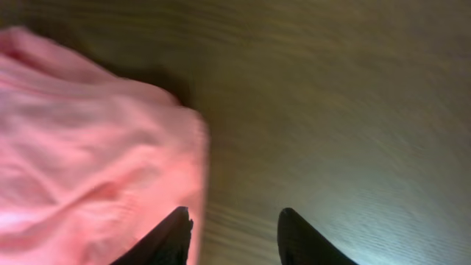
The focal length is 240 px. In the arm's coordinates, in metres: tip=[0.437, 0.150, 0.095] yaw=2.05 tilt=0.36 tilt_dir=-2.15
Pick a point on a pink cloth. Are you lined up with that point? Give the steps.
Pink cloth: pixel (104, 142)
Going straight down, the gripper lands at: (256, 160)
Error right in the picture ≈ -0.103 m
Error up in the picture ≈ 0.018 m
Picture right, in the arm's axes = (cos(yaw), sin(yaw)) = (cos(2.05), sin(2.05)) = (-0.461, 0.887)
Picture up, in the arm's axes = (-sin(yaw), cos(yaw)) = (-0.887, -0.461)
Move = error right · picture right + error up · picture up = -0.103 · (-0.461, 0.887) + 0.018 · (-0.887, -0.461) = (0.032, -0.100) m
Target = tip + move = (0.437, 0.150) + (0.032, -0.100) = (0.469, 0.050) m
Length of the move = √(0.032² + (-0.100)²) = 0.105 m
Lined up (within 0.02 m)? 0.105 ≥ 0.02, so no
